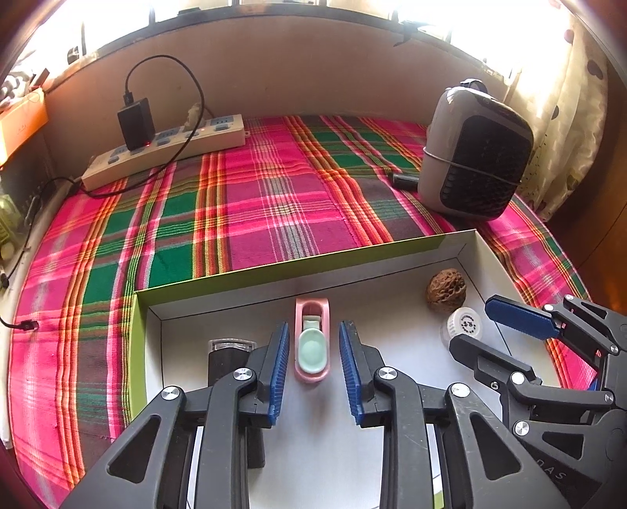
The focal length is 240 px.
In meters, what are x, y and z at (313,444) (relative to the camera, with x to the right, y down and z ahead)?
(0.000, 0.093, 0.100)

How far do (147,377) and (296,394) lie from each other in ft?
0.266

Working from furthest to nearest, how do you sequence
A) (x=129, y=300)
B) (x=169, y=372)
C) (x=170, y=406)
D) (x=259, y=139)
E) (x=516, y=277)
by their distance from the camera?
(x=259, y=139) > (x=516, y=277) > (x=129, y=300) > (x=169, y=372) > (x=170, y=406)

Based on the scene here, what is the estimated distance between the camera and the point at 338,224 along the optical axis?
198mm

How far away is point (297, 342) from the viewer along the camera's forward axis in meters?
0.115

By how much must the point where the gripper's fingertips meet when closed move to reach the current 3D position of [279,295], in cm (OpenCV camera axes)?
(-2.0, -1.6, 1.7)

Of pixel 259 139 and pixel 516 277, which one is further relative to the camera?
pixel 259 139

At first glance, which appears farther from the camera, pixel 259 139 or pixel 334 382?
pixel 259 139

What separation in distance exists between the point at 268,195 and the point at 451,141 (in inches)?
6.74

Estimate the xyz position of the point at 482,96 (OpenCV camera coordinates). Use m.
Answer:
(0.143, -0.143, 0.127)

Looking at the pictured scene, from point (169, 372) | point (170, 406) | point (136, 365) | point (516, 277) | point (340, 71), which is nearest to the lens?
point (170, 406)

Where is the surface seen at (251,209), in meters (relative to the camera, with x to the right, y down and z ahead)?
(-0.054, -0.049, 0.203)

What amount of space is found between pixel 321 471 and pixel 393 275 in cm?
13.5

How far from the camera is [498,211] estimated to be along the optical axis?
0.651ft

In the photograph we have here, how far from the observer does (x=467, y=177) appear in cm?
17.6

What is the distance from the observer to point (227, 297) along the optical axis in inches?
5.25

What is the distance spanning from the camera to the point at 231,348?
0.108 metres

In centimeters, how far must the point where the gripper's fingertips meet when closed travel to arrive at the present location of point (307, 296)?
2.7

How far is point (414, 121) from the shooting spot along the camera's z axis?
425 mm

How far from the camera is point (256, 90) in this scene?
0.313 m

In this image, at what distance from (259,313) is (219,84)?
1.213 feet

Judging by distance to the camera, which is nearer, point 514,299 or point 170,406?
point 170,406

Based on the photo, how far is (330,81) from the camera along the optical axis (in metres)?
0.331

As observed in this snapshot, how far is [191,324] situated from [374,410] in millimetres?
118

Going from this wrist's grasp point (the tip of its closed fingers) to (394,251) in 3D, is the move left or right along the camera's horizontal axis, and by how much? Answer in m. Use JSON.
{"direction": "right", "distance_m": 0.051}

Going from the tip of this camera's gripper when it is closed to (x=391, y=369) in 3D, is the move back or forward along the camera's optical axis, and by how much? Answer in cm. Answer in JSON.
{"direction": "back", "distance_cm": 5.1}
